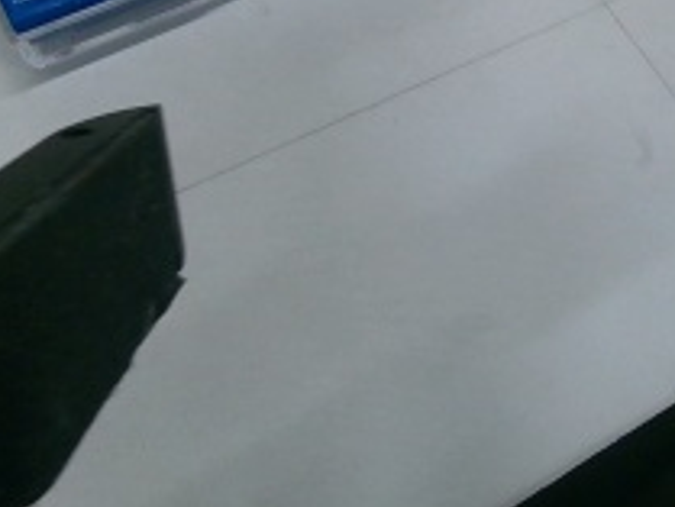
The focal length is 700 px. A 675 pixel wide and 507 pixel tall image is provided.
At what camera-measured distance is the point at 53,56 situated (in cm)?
20.1

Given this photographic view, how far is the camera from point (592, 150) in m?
0.186

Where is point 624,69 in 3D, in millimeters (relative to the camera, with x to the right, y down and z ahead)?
(85, -54, 193)

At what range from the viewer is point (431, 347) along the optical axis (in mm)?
172

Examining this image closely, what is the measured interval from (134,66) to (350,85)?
0.060 meters

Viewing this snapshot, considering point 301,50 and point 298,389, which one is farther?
point 301,50

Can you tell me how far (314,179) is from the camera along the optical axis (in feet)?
0.617

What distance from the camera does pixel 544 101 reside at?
0.192 meters

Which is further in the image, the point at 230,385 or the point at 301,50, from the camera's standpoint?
the point at 301,50

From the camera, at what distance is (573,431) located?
16.3 cm

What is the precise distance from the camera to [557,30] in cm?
19.9

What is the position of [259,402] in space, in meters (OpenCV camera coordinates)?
(-0.017, 0.034, 0.171)

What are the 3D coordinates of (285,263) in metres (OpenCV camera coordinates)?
(-0.012, 0.002, 0.181)

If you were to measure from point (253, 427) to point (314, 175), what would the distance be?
0.212ft

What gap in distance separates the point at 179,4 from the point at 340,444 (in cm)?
12.9

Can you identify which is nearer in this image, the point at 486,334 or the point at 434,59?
the point at 486,334

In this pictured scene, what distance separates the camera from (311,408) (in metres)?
0.170

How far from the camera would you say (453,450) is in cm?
16.4

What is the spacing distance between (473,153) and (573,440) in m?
0.078

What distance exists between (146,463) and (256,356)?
32 millimetres

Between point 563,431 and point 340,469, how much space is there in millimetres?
53
